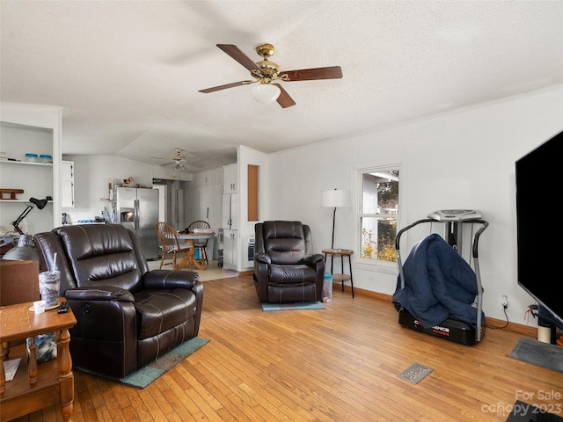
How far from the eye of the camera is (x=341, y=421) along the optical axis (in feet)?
5.61

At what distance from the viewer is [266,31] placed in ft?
6.63

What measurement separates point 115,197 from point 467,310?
22.9 feet

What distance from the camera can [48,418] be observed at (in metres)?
1.72

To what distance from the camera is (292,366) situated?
232 centimetres

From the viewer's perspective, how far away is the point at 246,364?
2348 mm

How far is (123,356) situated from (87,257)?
958 mm

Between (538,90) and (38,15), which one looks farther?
(538,90)

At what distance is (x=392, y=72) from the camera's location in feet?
8.39

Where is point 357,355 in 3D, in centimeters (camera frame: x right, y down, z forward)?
(64, 122, 249)

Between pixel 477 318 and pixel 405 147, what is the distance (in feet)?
7.14

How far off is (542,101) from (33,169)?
568cm

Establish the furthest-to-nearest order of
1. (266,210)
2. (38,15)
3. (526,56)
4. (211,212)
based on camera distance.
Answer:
(211,212)
(266,210)
(526,56)
(38,15)

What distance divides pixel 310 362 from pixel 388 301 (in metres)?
2.04

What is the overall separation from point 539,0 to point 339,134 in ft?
9.60

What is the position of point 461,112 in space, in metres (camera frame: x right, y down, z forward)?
(2.03, -1.12, 3.36)

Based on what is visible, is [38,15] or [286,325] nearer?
[38,15]

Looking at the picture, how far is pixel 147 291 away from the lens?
2756mm

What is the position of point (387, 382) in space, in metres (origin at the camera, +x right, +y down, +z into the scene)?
(0.75, 1.21, 2.09)

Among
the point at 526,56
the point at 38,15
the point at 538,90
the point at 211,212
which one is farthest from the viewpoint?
the point at 211,212

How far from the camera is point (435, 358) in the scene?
245cm

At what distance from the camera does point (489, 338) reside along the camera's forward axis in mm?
2834
